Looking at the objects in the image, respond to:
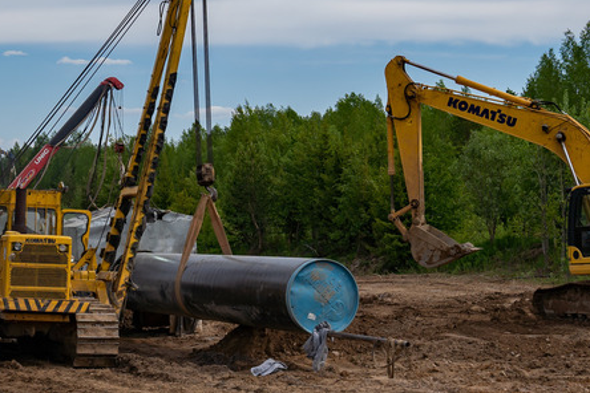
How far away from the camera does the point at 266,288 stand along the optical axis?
18.7 metres

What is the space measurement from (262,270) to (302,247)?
4338cm

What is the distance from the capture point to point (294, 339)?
20.7 metres

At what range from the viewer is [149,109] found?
20.4m

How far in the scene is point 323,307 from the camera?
18.8 meters

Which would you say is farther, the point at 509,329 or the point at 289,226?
the point at 289,226

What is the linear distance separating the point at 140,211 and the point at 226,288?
1.99 meters

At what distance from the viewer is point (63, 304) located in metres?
18.8

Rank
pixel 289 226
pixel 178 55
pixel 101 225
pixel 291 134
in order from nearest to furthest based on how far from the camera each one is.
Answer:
pixel 178 55, pixel 101 225, pixel 289 226, pixel 291 134

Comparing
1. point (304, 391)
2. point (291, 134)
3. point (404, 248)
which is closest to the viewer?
point (304, 391)

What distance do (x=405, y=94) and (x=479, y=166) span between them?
24053mm

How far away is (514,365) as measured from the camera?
19957 mm

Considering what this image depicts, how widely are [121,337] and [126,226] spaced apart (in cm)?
434

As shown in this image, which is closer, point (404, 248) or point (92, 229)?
point (92, 229)

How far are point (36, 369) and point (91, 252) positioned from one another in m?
2.37

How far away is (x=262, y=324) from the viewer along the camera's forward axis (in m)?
19.1

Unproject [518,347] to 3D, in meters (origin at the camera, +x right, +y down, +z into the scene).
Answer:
(3.99, 2.69, 22.44)

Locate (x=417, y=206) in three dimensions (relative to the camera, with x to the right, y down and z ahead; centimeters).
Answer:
(263, 19, 2634)

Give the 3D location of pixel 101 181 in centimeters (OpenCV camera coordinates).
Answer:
(-374, -28, 2280)

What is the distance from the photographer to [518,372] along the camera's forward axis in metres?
19.1

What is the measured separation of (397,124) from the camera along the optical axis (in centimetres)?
2810

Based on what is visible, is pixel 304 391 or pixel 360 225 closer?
pixel 304 391

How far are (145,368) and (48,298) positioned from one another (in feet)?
6.21
